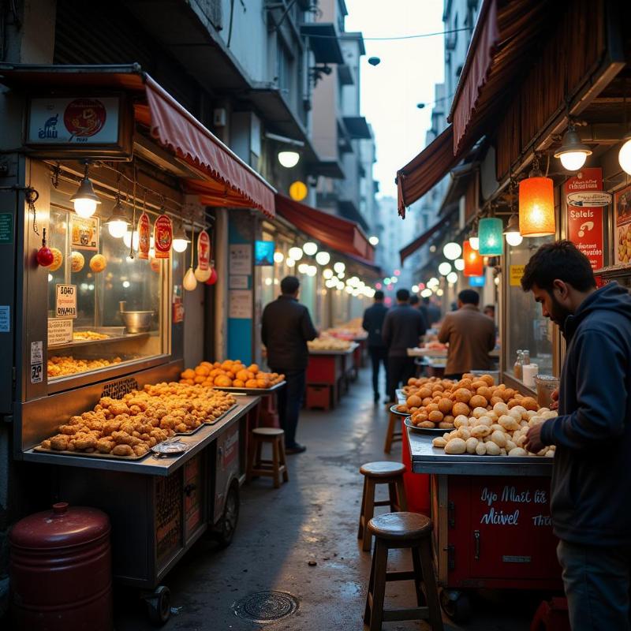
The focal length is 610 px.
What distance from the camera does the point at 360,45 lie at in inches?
1148

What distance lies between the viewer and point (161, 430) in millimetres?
4824

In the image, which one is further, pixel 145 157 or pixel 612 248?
pixel 145 157

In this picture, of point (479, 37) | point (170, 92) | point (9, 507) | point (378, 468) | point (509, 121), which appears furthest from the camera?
point (170, 92)

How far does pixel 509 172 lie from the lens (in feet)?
20.7

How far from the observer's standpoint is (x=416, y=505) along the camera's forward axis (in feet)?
19.6

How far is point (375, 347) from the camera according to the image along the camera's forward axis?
14859mm

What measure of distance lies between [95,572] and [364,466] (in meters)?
2.53

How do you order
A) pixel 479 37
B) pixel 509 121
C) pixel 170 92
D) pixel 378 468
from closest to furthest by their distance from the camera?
1. pixel 479 37
2. pixel 378 468
3. pixel 509 121
4. pixel 170 92

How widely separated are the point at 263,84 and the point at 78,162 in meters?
5.64

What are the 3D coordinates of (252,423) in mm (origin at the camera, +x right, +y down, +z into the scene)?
(-791, 1368, 7711)

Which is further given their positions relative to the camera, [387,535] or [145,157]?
[145,157]

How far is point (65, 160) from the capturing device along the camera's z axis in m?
4.62

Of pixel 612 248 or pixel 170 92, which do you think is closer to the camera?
pixel 612 248

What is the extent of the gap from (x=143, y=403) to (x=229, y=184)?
83.5 inches

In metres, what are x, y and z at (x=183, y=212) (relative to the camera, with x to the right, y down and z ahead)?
(-1.58, -1.23, 7.33)

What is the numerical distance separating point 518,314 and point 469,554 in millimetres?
3914

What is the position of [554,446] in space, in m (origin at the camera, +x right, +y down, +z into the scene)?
(1.66, 0.91, 4.25)

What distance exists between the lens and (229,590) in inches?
186

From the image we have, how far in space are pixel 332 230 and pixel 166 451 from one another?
22.1 ft

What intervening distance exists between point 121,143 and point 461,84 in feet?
8.29

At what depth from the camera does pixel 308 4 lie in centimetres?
1620

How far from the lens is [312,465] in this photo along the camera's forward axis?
8.41m
